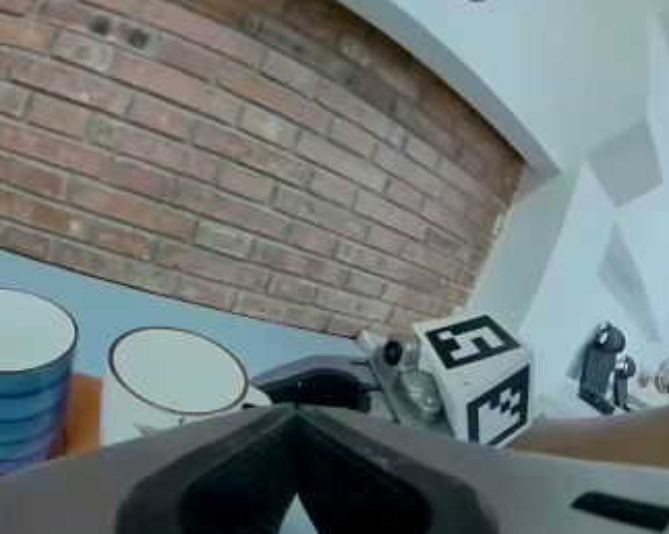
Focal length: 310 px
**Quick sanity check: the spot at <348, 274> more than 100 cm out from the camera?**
no

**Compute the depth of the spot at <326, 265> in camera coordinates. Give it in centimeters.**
approximately 70.0 cm

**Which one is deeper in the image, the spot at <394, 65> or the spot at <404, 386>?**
the spot at <394, 65>

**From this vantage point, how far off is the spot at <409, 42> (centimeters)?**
approximately 54.6 cm

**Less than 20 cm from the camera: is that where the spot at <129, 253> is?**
no

